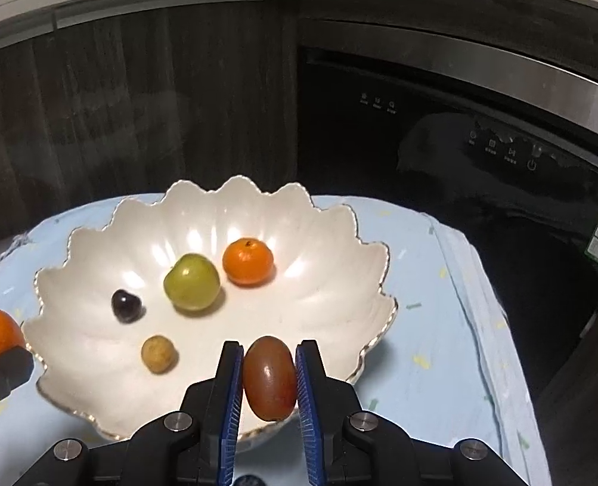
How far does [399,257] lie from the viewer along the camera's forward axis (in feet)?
1.22

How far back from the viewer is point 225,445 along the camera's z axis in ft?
0.22

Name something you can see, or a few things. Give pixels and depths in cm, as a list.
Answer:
- oval grape tomato [269, 378]: 10.5 cm

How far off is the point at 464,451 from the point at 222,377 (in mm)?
64

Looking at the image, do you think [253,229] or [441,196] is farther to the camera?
[441,196]

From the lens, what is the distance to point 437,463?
0.210ft

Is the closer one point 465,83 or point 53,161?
point 465,83

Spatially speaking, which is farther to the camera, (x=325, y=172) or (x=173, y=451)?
(x=325, y=172)

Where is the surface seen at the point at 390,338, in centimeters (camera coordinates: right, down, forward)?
(7.6, 7.8, 29.1)

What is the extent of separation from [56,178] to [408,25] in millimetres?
573

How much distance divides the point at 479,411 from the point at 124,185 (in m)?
0.61

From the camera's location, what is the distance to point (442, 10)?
1.153ft

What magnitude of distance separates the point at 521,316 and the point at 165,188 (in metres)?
0.61

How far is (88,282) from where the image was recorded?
0.29m

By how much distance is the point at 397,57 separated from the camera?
437 millimetres

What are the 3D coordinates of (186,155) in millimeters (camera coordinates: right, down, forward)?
(-199, -159, 628)

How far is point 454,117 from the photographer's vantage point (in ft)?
1.34

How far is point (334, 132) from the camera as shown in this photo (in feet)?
1.99
